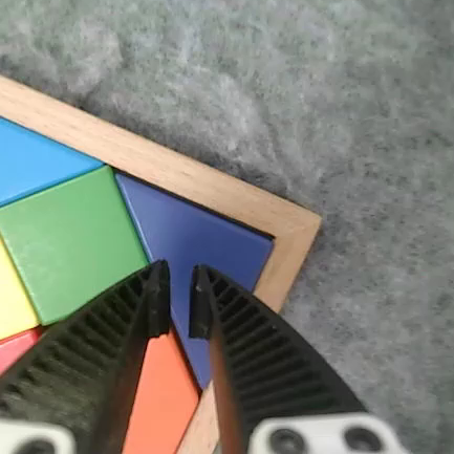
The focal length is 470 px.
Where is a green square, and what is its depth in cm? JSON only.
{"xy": [70, 238], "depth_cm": 13.4}
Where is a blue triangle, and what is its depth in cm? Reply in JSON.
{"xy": [15, 163], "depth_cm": 13.2}
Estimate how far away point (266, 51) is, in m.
0.136
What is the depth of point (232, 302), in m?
0.110
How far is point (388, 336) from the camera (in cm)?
14.8
